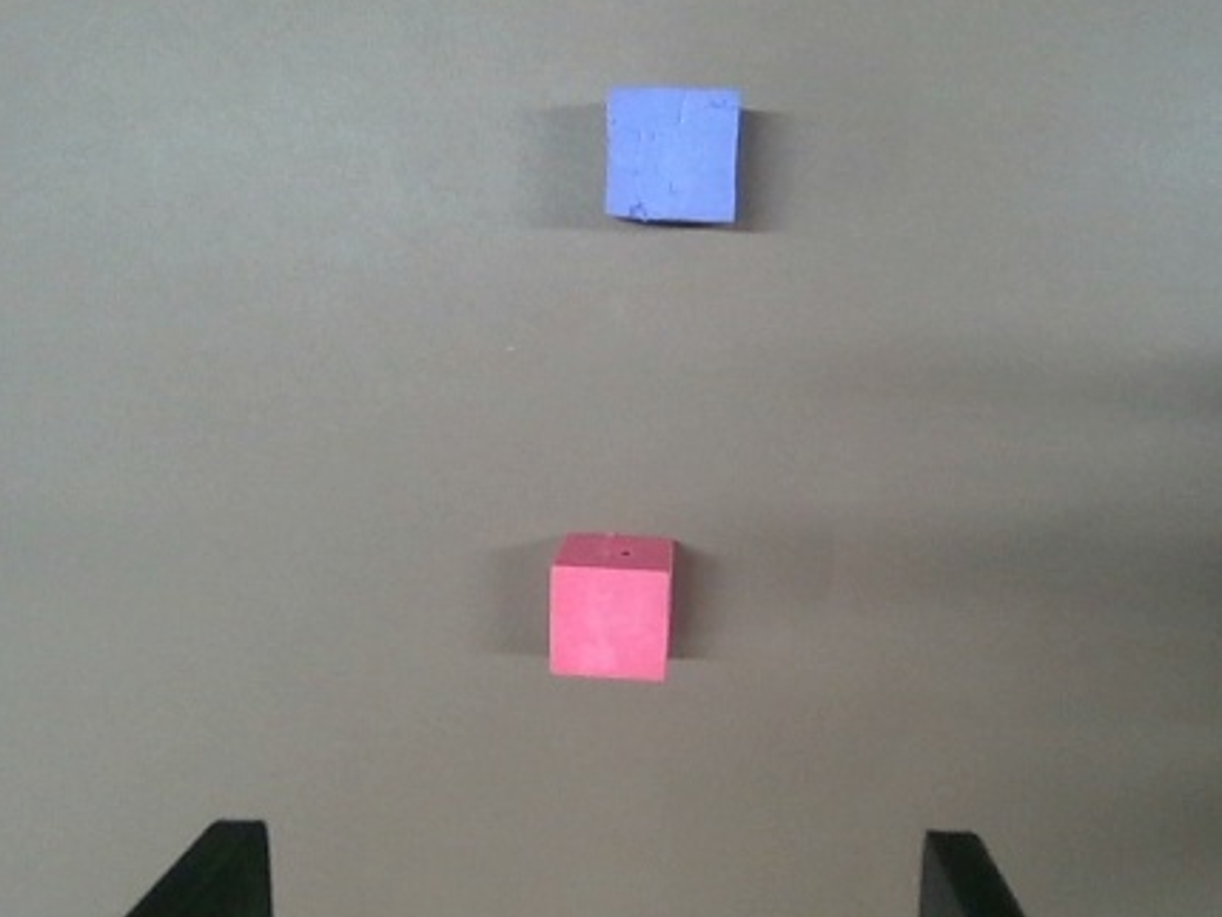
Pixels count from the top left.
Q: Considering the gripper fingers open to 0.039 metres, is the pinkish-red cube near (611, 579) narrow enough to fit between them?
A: No
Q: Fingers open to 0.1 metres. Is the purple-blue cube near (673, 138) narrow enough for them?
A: Yes
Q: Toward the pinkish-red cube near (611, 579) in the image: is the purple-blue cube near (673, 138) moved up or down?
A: Down
